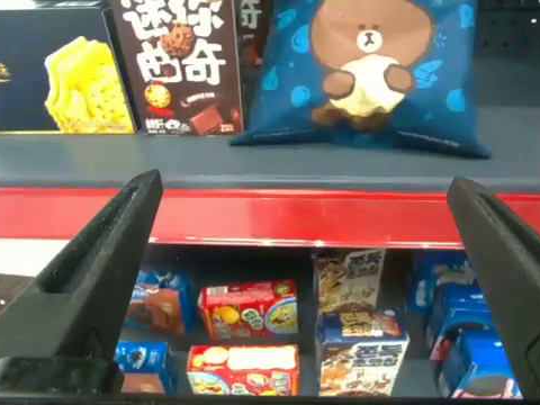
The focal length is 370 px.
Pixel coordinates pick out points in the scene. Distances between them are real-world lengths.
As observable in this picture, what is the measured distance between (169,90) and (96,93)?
69mm

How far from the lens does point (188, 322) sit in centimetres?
64.2

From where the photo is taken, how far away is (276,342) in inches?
24.72

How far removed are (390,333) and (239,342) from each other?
27.5cm

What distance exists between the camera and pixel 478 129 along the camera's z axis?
0.330 meters

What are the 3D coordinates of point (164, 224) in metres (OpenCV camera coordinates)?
(-0.080, 0.017, 0.283)

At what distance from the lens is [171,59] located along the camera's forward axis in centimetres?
29.2

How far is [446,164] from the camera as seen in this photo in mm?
286

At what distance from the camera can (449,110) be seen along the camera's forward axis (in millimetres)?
265

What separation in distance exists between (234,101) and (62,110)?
162mm

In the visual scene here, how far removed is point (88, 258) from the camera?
9.2cm

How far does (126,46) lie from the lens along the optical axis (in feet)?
0.951

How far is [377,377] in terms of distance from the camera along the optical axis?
507 millimetres

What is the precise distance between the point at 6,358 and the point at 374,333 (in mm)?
456

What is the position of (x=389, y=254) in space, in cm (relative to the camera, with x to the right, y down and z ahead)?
(22.1, 9.6, 67.5)

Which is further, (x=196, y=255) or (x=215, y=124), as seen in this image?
(x=196, y=255)

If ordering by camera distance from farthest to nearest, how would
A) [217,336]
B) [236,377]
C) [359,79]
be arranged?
[217,336] → [236,377] → [359,79]

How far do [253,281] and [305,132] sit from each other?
41.0 cm

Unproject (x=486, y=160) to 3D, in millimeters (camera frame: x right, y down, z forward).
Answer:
(173, -34, 291)

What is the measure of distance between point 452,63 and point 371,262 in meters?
0.395

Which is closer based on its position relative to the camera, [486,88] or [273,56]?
[273,56]

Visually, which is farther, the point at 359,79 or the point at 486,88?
the point at 486,88

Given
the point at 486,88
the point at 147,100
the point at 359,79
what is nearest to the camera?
the point at 359,79
